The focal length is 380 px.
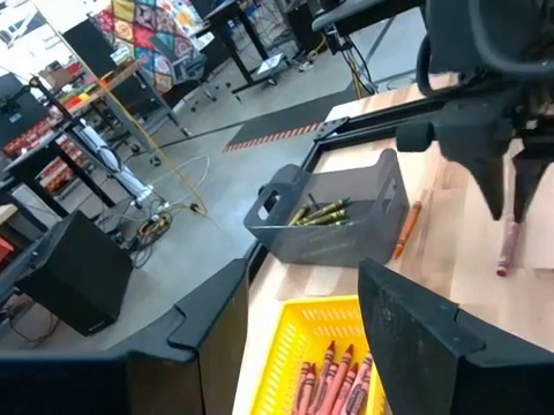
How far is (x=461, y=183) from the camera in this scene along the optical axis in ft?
1.582

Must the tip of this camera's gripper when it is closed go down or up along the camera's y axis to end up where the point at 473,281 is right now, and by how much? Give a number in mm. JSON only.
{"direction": "down", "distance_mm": 54}

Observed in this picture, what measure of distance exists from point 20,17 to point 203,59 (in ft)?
7.255

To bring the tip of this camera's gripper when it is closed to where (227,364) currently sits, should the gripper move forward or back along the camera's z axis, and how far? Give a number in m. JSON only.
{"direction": "back", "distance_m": 0.034}

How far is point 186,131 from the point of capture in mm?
4634

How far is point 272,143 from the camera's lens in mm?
3109

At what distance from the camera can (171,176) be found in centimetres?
377.6

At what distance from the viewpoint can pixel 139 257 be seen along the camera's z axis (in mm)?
2819

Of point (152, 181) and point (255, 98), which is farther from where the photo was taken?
point (255, 98)

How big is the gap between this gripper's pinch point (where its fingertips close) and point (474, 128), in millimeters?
219

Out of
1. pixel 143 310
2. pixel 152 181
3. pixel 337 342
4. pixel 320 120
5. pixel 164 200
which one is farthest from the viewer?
pixel 152 181

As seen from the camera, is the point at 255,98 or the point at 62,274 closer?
the point at 62,274

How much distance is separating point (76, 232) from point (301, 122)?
187.2cm

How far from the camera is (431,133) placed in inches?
13.86

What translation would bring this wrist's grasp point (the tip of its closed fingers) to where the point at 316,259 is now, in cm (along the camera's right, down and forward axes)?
(4.3, 4.9, 38.1)

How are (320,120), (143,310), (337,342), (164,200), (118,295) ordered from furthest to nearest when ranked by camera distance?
(164,200) > (320,120) > (118,295) > (143,310) > (337,342)

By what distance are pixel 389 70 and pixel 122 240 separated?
252.6 cm

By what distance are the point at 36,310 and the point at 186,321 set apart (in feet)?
11.699

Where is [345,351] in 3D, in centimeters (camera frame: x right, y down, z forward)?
(7.0, 14.7, 38.2)

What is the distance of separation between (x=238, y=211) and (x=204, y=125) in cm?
225.5

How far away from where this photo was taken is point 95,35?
409.1cm

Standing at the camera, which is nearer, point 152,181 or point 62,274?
point 62,274

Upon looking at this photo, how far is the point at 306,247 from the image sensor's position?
478 millimetres

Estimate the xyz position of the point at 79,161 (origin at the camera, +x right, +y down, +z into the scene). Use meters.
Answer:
(-2.006, -0.461, 3.735)

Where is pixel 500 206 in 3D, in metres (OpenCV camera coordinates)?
(0.211, -0.001, 0.354)

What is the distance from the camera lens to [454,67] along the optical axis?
252 millimetres

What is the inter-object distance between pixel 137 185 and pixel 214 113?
1575 millimetres
